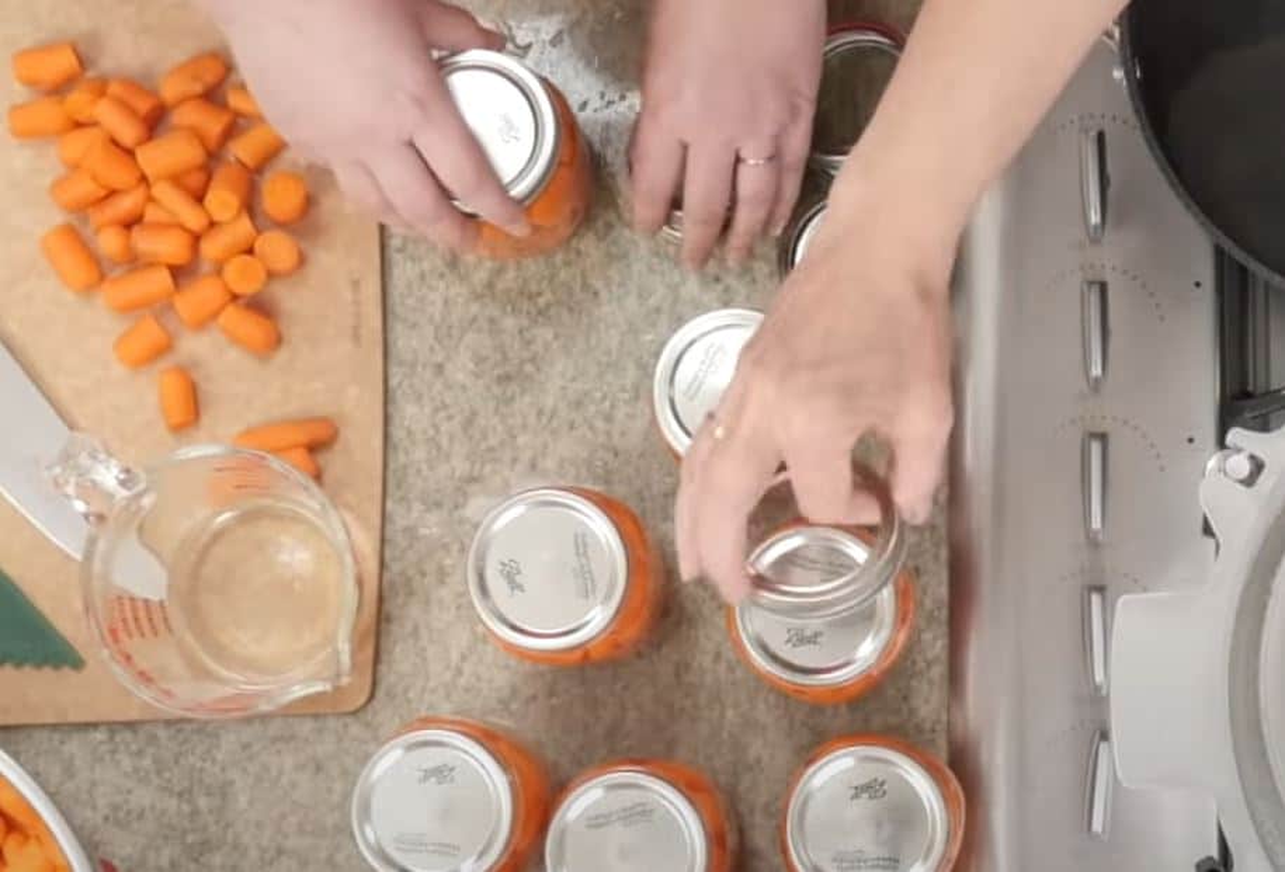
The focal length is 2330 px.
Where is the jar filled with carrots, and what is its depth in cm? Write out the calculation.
Position in the image: (523, 148)
Edge pixels: (483, 49), (562, 243)
Size in the image = √((562 - 483)² + (243 - 49)²) = 209 px
Real size ≈ 9.2 cm
Depth = focal length × real size / size in the image = 2330 × 9.2 / 209 = 102.6 cm
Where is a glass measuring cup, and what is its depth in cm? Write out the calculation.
Position in the image: (214, 577)
Edge pixels: (59, 457), (346, 678)
Size in the image = √((346 - 59)² + (678 - 457)²) = 362 px
Real size ≈ 17.5 cm
Depth = focal length × real size / size in the image = 2330 × 17.5 / 362 = 112.6 cm
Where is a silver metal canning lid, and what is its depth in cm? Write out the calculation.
Position in the image: (819, 642)
Edge pixels: (746, 648), (892, 635)
Size in the image = √((892 - 746)² + (648 - 635)²) = 147 px
Real size ≈ 6.6 cm
Depth = focal length × real size / size in the image = 2330 × 6.6 / 147 = 104.6 cm
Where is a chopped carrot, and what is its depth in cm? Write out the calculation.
Position in the image: (288, 434)
Edge pixels: (232, 441), (337, 430)
Size in the image = √((337 - 232)² + (441 - 430)²) = 106 px
Real size ≈ 5.1 cm
Depth = focal length × real size / size in the image = 2330 × 5.1 / 106 = 112.1 cm
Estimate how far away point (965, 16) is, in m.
0.874
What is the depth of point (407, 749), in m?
1.050
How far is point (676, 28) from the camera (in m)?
1.044
